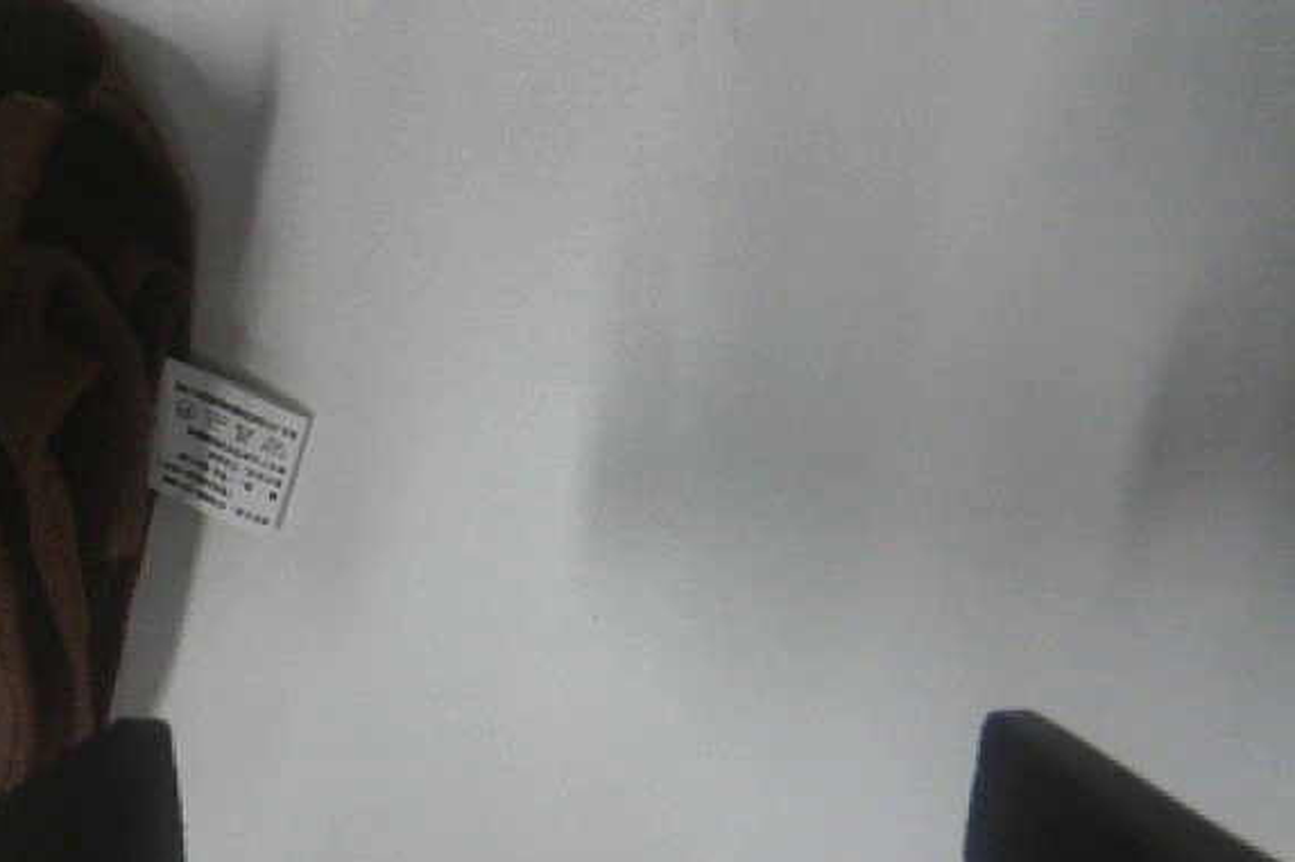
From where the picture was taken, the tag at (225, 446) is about 21.2 centimeters away.
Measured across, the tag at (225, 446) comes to 2.9 centimeters.
